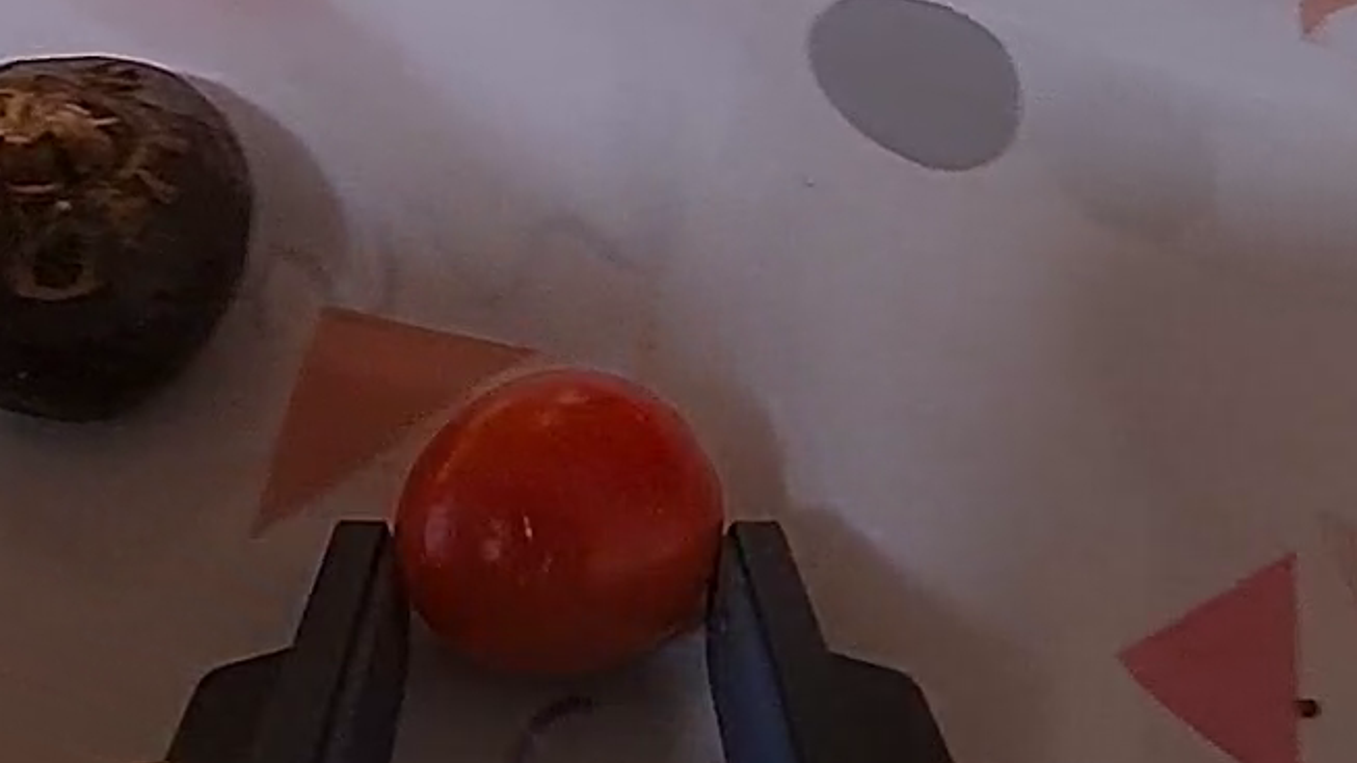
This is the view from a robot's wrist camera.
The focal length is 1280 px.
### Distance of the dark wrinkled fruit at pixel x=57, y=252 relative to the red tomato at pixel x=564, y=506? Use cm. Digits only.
6.1

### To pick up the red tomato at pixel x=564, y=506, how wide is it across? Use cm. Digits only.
2.8

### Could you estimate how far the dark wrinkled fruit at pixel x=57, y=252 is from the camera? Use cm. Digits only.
12.9

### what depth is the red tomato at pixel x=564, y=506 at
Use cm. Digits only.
10.9

